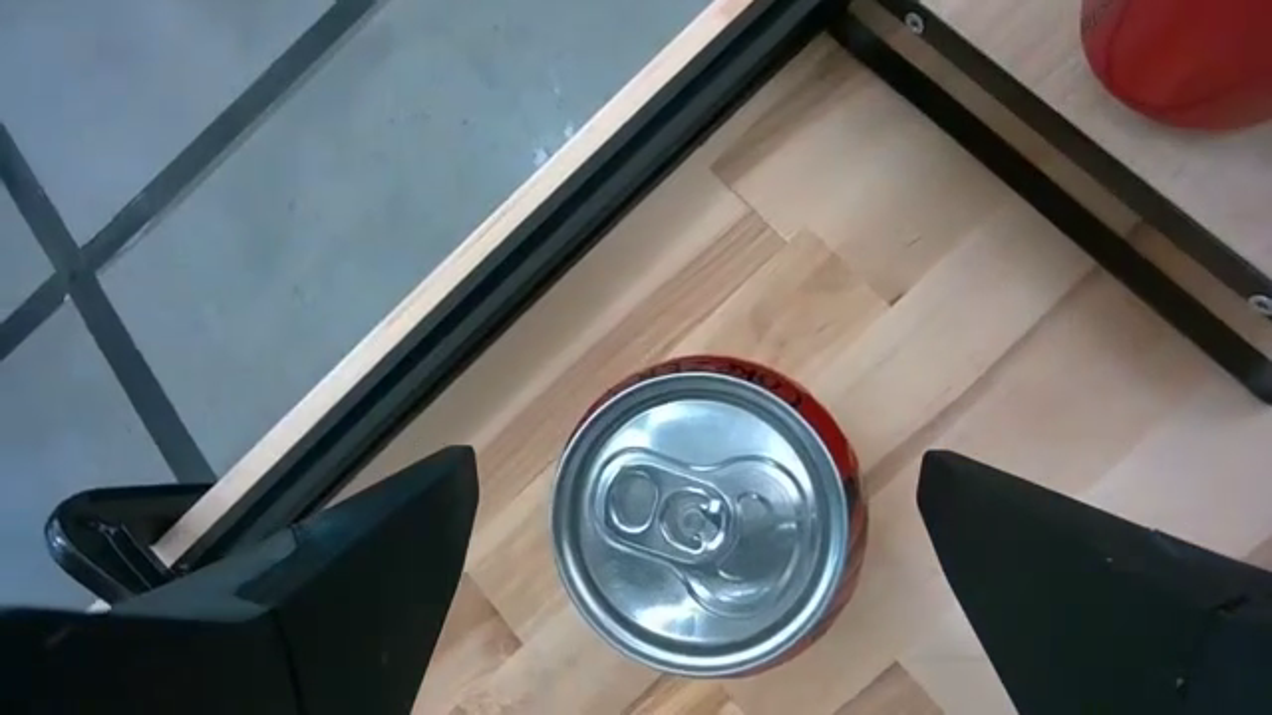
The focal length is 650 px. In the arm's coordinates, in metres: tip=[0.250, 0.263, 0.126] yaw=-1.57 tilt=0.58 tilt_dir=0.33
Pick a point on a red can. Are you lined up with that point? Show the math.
Red can: at (694, 521)
Spot straight below the gripper: (705, 476)
Error right in the image: about -0.002 m
Error up in the image: about -0.008 m
Image right, in the arm's axes = (cos(yaw), sin(yaw)) = (cos(-1.57), sin(-1.57)) = (0.001, -1.000)
Image up, in the arm's axes = (-sin(yaw), cos(yaw)) = (1.000, 0.001)
Move = error right * image right + error up * image up = -0.002 * (0.001, -1.000) + (-0.008) * (1.000, 0.001) = (-0.008, 0.002) m
Target = tip + move = (0.250, 0.263) + (-0.008, 0.002) = (0.242, 0.265) m
Length of the move = sqrt((-0.008)^2 + 0.002^2) = 0.008 m
Lined up (within 0.02 m)? 0.008 < 0.02, so yes
